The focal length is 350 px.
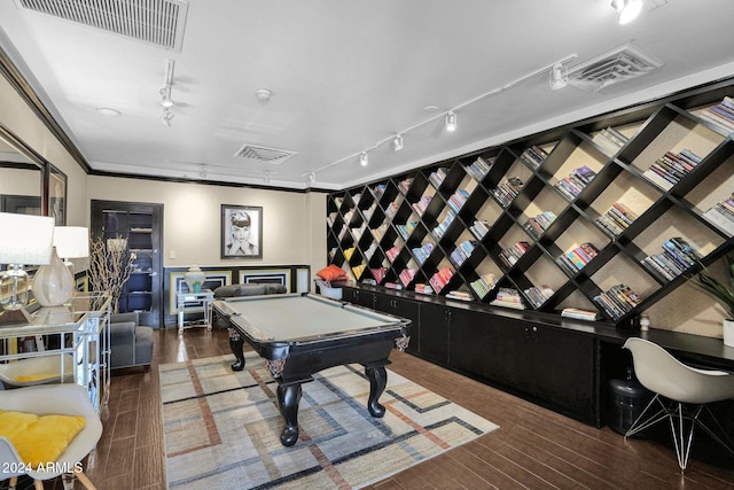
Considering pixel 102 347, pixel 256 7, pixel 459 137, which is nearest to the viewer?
pixel 256 7

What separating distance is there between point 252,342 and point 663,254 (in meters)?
3.30

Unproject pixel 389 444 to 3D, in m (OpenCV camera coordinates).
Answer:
(0.16, 1.46, 2.57)

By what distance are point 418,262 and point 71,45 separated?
4.29 meters

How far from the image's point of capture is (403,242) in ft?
18.5

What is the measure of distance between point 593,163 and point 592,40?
1.51 meters

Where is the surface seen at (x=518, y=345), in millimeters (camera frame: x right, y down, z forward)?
(1466, 973, 3396)

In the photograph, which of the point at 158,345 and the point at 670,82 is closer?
the point at 670,82

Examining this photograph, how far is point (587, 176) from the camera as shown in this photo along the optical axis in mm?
3352

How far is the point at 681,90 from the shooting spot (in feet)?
8.93

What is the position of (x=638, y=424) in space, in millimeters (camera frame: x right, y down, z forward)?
(2091, 1379, 2715)

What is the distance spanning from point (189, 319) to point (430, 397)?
16.0 feet

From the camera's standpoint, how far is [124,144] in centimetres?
472

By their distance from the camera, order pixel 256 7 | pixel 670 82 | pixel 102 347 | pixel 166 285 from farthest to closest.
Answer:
pixel 166 285, pixel 102 347, pixel 670 82, pixel 256 7

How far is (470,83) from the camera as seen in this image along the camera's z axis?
2863 millimetres

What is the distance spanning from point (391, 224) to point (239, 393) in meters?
3.32

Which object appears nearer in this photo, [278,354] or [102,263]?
[278,354]

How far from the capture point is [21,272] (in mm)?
2412

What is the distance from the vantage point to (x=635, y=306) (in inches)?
117

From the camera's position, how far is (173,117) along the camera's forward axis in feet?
12.1

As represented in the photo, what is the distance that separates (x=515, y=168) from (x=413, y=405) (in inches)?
114

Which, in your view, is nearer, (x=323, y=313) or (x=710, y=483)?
(x=710, y=483)

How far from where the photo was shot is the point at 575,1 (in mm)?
1910
